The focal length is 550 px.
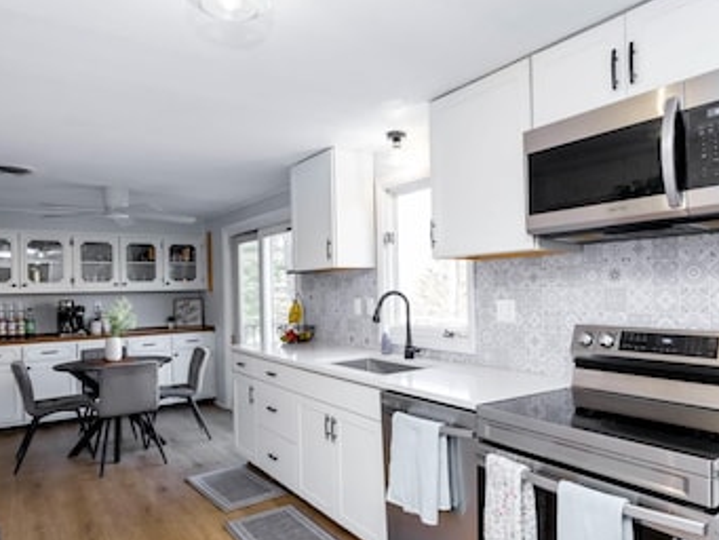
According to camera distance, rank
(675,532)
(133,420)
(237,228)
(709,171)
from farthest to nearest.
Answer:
(237,228) > (133,420) > (709,171) > (675,532)

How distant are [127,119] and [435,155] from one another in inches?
63.4

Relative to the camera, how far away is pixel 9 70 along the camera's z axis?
2.32 metres

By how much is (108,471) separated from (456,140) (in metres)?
3.47

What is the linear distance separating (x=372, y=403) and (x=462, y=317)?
0.79 m

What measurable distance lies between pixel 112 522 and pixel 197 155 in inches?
90.0

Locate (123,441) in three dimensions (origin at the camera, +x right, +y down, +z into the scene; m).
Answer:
(-2.04, 1.50, 4.86)

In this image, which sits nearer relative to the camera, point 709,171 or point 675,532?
point 675,532

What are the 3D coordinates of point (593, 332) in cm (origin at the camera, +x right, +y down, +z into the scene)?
(93, 25, 215)

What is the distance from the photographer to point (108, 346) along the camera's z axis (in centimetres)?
473

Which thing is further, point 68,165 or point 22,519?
point 68,165

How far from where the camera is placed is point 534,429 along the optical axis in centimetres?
168

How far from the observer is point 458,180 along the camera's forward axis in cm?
251

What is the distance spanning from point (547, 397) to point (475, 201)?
2.93ft

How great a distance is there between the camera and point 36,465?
434cm

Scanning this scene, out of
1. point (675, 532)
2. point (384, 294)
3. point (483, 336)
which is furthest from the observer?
point (384, 294)

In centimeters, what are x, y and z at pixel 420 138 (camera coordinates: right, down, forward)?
(37, -77, 327)

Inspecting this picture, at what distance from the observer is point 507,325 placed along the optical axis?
2.66 metres

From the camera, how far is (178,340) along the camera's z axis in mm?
6289

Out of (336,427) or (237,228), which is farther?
(237,228)

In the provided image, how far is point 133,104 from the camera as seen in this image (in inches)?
108

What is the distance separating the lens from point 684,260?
1952 millimetres

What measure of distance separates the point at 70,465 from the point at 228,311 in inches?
87.7
